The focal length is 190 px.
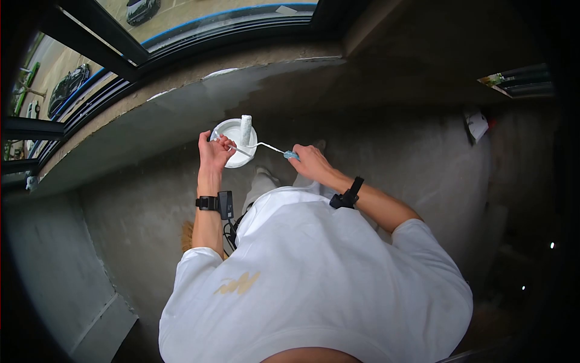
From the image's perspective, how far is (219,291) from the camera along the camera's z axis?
0.740 feet

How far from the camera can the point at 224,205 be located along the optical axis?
433mm

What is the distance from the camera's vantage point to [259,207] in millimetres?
498

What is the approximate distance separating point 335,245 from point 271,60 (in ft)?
1.715

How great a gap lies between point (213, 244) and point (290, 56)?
58.1cm

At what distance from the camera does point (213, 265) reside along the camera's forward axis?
35.5 centimetres

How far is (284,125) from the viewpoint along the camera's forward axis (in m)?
1.376

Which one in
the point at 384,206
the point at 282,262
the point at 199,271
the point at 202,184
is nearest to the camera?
the point at 282,262

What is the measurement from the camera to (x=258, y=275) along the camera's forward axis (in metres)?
0.232

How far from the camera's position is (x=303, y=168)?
487 millimetres

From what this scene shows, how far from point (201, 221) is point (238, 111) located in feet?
2.126

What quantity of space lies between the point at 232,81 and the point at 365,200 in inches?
21.71

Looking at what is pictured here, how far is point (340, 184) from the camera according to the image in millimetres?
445

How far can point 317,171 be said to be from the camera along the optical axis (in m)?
0.467

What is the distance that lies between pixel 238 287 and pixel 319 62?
2.140 feet

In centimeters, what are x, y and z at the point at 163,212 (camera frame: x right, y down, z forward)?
(-120.6, 39.2, 154.0)

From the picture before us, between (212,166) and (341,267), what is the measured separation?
0.395 m

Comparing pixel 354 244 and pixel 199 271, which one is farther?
pixel 199 271

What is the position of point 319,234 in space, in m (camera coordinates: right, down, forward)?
(0.061, 0.104, 0.303)

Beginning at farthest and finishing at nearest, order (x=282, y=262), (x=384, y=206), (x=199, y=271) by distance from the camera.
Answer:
(x=384, y=206)
(x=199, y=271)
(x=282, y=262)

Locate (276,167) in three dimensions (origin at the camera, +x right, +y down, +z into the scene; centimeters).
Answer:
(-7.1, -6.0, 170.2)
